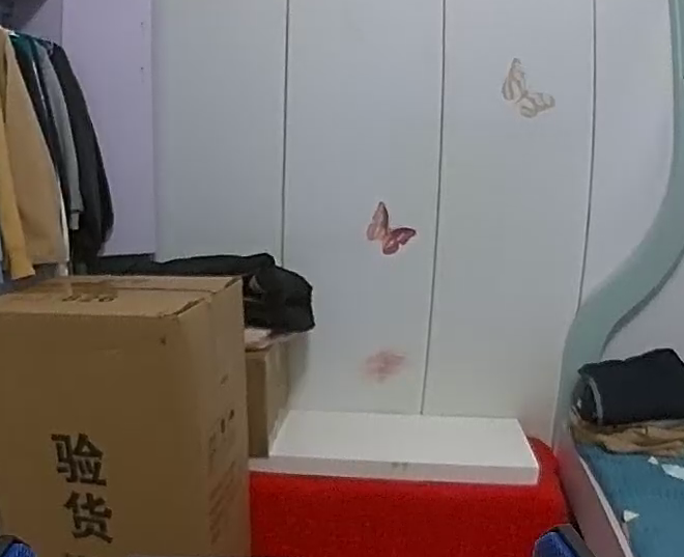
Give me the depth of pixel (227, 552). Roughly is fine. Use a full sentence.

From where the picture was taken, pixel (227, 552) is about 1.2 meters away.

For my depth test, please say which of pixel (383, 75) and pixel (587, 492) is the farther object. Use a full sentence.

Of the pair pixel (383, 75) and pixel (587, 492), the one farther out is pixel (383, 75).

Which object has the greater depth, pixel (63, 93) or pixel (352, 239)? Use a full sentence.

Of pixel (63, 93) and pixel (352, 239), the more distant from the viewpoint is pixel (352, 239).

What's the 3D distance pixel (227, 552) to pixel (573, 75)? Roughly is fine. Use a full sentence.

The real-world distance between pixel (227, 552) and pixel (573, 75) is approximately 1.4 meters.

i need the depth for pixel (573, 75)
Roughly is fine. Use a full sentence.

The range from the camera to pixel (573, 75) is 1.6 meters.

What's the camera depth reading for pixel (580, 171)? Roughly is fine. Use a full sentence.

The estimated depth of pixel (580, 171) from the camera is 1.6 meters.

